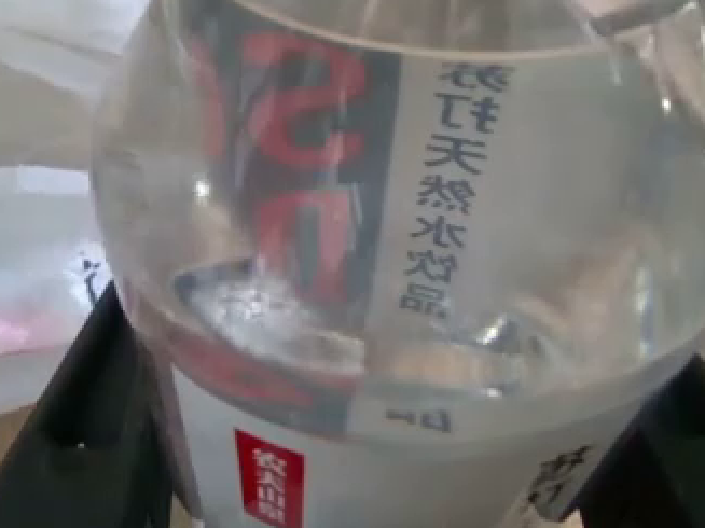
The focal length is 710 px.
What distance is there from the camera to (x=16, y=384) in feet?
0.645

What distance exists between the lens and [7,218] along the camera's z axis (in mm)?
179

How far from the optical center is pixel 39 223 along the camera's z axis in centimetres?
18.6

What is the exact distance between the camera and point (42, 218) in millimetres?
186

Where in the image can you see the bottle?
[438, 246]

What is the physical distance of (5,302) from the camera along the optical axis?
0.557ft
